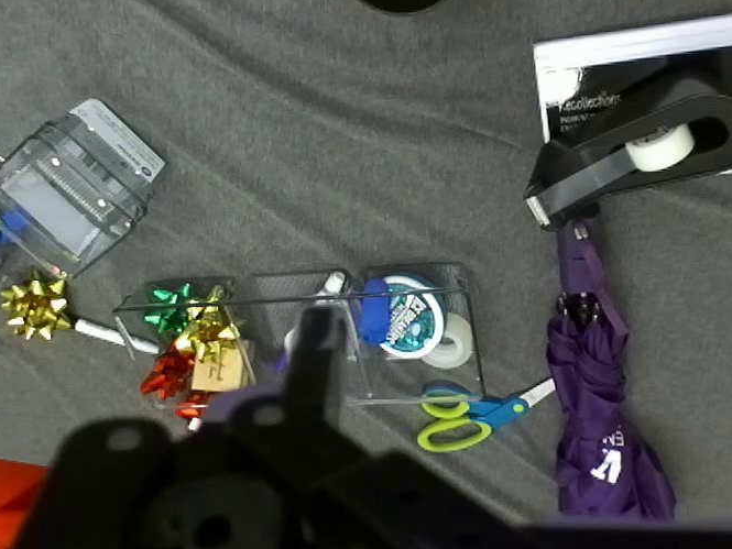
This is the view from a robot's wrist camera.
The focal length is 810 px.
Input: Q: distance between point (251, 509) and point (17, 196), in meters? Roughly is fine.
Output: Around 0.64 meters.
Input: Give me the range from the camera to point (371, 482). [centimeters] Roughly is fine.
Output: The depth is 9 centimeters.
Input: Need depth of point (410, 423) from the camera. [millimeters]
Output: Roughly 858 millimeters.
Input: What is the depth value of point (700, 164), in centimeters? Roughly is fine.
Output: I'd say 55 centimeters.
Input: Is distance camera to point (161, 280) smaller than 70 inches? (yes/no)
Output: yes
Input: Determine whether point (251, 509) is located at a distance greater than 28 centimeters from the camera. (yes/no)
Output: no
